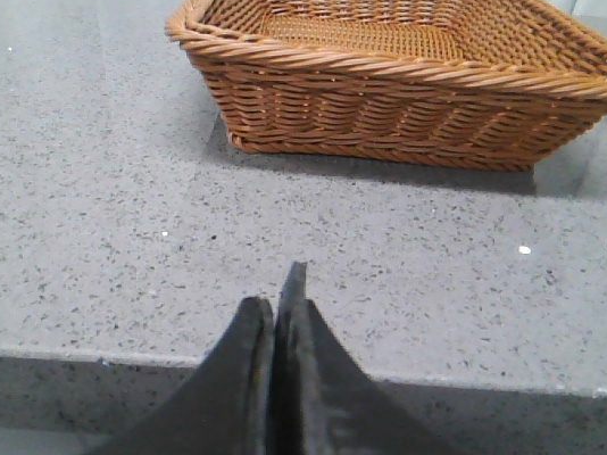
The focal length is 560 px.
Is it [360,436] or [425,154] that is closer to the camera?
[360,436]

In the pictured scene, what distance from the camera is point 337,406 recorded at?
69mm

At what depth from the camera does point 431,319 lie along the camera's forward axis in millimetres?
209

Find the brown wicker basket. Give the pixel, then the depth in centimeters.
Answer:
(407,72), 24.7 centimeters

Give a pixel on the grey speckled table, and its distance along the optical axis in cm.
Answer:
(90, 213), 24.4 cm

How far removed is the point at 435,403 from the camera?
0.187 m

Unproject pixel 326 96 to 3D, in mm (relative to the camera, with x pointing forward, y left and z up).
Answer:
(265, -11, 63)

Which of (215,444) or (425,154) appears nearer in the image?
(215,444)

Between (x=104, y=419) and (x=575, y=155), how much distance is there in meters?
0.304

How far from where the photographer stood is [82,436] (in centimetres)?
19.2

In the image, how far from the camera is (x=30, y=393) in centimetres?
18.3

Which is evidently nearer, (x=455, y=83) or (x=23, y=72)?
(x=455, y=83)

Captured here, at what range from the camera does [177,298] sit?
20.4 centimetres

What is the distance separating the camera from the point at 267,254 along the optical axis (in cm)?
23.2

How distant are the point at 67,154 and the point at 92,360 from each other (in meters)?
0.147

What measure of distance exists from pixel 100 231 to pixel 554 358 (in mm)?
181

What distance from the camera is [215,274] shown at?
0.713 feet

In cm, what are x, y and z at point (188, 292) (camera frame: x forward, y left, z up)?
(20.7, 4.3, -2.4)
